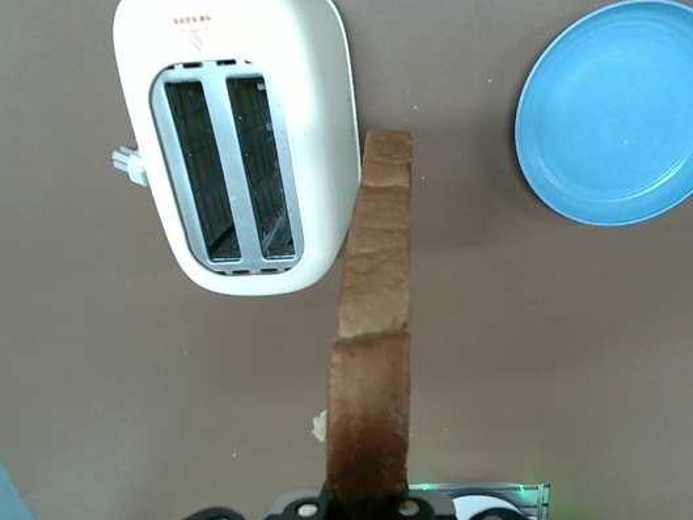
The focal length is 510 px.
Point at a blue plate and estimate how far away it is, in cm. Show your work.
Position in the image: (626, 111)
Opposite edges: (628, 0), (628, 223)
Span in the image = 223 − 0 = 223 px
Physical span ≈ 19.9 cm
Depth = focal length × physical span / span in the image = 510 × 19.9 / 223 = 45.5 cm
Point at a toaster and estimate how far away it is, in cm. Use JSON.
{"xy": [236, 134], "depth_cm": 34.3}
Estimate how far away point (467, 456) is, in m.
0.681
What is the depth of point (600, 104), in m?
0.468
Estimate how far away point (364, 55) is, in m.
0.463
